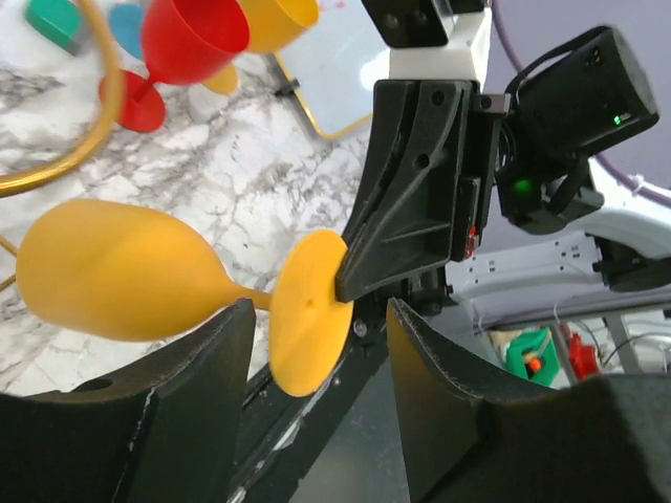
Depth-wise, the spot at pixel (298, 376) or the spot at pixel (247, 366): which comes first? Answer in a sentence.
Between the spot at pixel (298, 376) and the spot at pixel (247, 366), the one closer to the camera is the spot at pixel (247, 366).
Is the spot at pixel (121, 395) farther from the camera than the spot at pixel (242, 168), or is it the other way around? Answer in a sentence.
Seen from the camera, of the spot at pixel (121, 395) and the spot at pixel (242, 168) the further one is the spot at pixel (242, 168).
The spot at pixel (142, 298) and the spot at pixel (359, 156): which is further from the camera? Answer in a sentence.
As for the spot at pixel (142, 298) and the spot at pixel (359, 156), the farther away is the spot at pixel (359, 156).
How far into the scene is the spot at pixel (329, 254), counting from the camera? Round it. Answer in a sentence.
The spot at pixel (329, 254) lies at roughly 0.20 metres from the camera.
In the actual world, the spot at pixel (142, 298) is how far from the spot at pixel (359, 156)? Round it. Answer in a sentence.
The actual distance between the spot at pixel (142, 298) and the spot at pixel (359, 156) is close to 0.65 metres.
